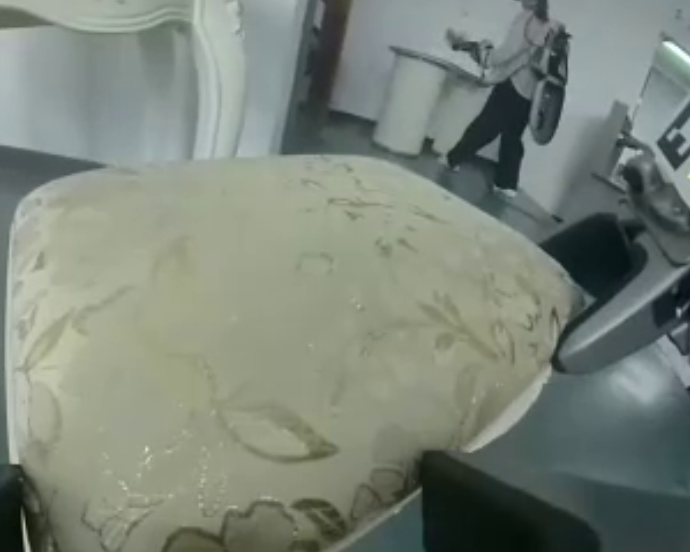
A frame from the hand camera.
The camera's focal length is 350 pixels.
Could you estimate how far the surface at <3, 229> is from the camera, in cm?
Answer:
around 70 centimeters
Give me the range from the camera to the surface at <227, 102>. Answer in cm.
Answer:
around 49 centimeters
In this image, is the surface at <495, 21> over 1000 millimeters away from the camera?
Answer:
yes
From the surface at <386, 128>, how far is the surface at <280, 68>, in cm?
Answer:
around 206 centimeters
